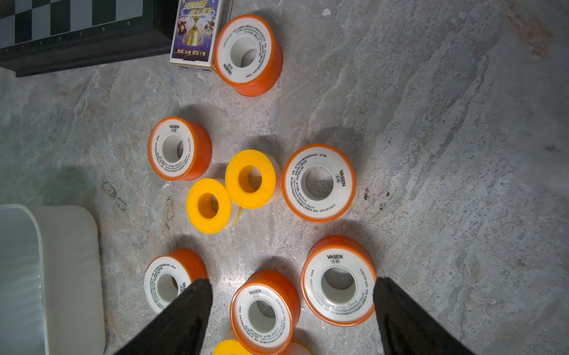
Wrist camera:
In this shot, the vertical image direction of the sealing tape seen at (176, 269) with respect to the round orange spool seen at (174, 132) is down.
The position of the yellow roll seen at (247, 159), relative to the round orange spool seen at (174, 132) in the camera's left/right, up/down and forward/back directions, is 0.089 meters to the right, 0.031 meters down and 0.024 meters back.
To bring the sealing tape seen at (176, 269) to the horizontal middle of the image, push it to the right.
